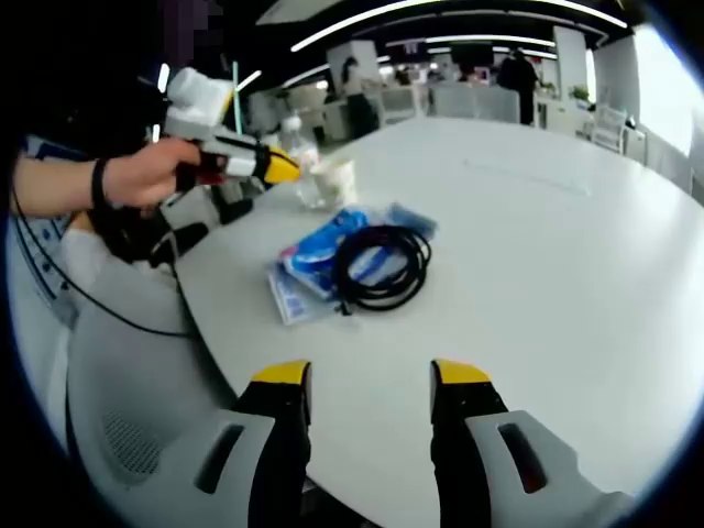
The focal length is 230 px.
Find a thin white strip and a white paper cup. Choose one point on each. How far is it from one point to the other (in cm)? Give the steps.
Thin white strip: pixel (321, 68), depth ≈ 332.2 cm
White paper cup: pixel (333, 176), depth ≈ 34.6 cm
Offset across the image ≈ 356.2 cm
Depth offset = 332.2 - 34.6 = 297.6 cm
Total distance = sqrt(offset across the image^2 + depth offset^2) = sqrt(356.2^2 + 297.6^2) = 464.2 cm
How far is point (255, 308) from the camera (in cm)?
26.4
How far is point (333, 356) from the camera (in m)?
0.20
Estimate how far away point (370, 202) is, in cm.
39.5
